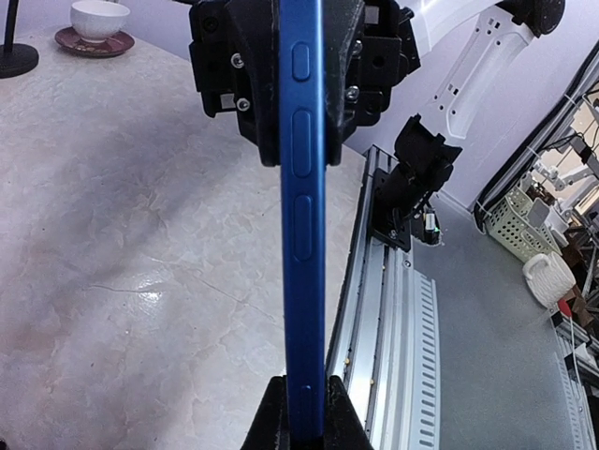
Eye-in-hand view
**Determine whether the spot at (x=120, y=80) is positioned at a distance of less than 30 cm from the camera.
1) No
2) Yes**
1

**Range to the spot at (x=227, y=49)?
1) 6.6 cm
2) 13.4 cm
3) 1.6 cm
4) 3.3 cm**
2

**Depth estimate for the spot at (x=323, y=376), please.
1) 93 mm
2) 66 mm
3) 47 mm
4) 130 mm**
2

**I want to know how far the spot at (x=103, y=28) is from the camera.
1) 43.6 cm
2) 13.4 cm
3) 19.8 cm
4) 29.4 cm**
1

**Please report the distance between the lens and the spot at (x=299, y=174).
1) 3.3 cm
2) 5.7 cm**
2

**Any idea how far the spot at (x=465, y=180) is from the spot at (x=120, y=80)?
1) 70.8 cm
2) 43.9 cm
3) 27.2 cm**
1

